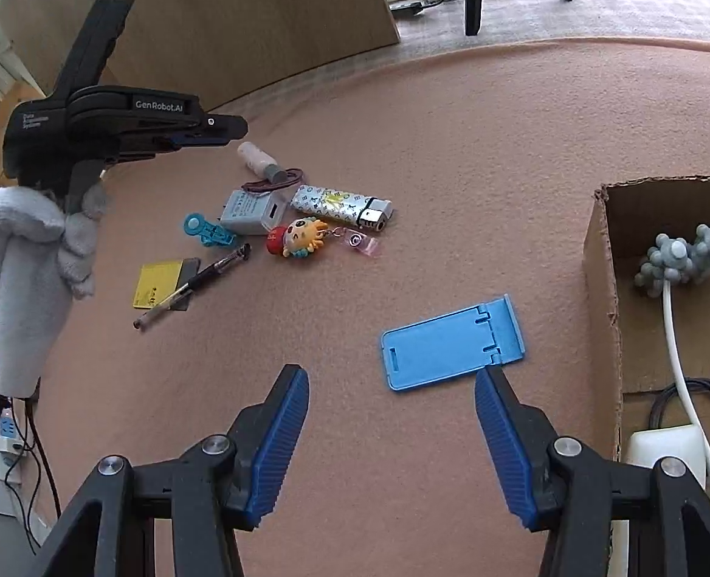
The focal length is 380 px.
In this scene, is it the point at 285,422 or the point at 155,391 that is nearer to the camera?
the point at 285,422

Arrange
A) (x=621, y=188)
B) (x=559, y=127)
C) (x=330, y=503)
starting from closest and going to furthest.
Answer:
(x=621, y=188) < (x=330, y=503) < (x=559, y=127)

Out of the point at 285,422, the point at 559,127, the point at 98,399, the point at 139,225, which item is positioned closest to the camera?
the point at 285,422

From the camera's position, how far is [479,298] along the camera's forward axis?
20.4 centimetres

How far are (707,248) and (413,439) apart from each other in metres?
0.18

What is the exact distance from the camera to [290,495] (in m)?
0.20

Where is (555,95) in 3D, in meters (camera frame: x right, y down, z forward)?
(0.154, -0.152, 0.234)

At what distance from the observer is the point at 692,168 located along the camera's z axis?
16.8 centimetres

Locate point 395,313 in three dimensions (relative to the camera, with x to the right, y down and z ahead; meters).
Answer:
(0.024, 0.015, 0.222)

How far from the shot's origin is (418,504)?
174 mm

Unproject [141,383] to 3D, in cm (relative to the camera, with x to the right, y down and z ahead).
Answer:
(-19.5, 8.7, 29.2)

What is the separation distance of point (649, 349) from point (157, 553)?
1.241 ft

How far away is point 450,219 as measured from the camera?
23.1cm

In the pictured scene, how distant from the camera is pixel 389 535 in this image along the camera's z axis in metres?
0.17

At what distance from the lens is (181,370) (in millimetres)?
276

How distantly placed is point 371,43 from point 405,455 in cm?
38.9

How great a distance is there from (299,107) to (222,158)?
0.10 metres

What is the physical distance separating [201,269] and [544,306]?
0.886ft

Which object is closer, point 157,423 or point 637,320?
point 637,320

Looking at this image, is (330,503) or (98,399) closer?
(330,503)

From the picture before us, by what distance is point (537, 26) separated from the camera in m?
0.28

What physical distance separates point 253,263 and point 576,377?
23.6cm

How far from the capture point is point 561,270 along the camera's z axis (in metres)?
0.19
